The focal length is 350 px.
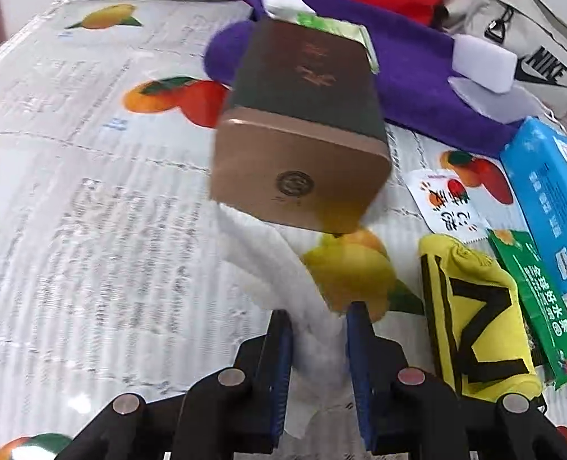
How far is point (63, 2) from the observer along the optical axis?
290 mm

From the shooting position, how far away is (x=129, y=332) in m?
0.134

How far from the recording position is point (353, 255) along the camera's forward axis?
0.185 m

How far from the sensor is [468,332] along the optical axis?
0.150 m

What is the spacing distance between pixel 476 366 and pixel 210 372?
123 mm

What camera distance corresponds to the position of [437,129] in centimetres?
26.1

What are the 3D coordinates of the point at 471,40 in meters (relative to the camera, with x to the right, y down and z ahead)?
(0.220, -0.230, 0.321)

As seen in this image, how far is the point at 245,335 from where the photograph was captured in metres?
0.146

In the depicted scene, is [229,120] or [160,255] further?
[160,255]

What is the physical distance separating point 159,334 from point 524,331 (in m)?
0.190

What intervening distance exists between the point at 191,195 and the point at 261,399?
0.131 meters

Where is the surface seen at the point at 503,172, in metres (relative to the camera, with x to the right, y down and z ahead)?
(0.207, -0.054, 0.275)

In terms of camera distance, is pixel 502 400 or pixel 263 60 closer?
pixel 502 400

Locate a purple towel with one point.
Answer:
[414, 82]

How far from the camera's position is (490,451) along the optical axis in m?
0.055

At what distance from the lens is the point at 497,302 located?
16.6cm

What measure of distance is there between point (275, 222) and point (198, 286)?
5.5cm

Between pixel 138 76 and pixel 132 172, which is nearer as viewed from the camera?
pixel 132 172
